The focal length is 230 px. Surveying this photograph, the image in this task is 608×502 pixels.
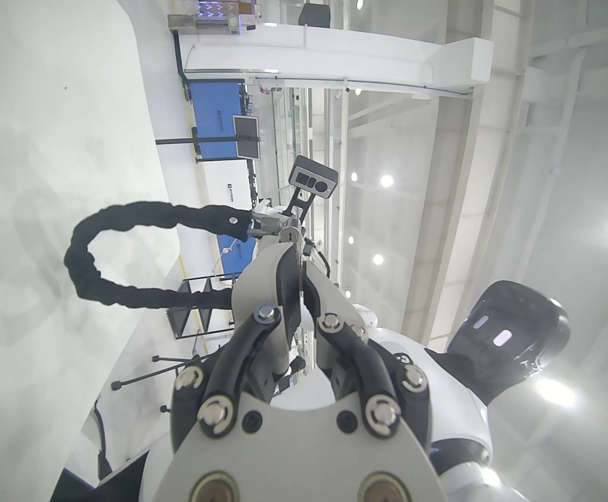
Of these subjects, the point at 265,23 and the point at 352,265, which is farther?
the point at 352,265

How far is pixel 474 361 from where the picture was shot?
0.449 metres

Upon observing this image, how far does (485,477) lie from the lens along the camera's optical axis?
0.958ft

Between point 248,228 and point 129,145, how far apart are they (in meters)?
0.439

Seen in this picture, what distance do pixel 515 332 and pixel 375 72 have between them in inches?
182.36

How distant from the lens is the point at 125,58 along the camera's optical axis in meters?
0.449

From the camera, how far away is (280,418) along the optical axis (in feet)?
0.198

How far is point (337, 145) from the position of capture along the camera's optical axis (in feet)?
16.605

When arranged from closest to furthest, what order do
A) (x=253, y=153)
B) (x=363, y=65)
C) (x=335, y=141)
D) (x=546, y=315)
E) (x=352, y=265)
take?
1. (x=546, y=315)
2. (x=253, y=153)
3. (x=363, y=65)
4. (x=335, y=141)
5. (x=352, y=265)

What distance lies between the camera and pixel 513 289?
1.468 feet

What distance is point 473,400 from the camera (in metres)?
0.390

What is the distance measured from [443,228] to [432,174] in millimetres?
1102

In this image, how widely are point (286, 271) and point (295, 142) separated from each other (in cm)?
588.4

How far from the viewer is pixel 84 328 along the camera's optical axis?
276 mm

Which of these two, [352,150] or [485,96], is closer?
[485,96]

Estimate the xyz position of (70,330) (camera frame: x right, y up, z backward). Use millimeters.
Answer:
(-273, -83, -252)

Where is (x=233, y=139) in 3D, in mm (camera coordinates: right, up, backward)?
(-670, 1225, -2263)

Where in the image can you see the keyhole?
(288, 234)
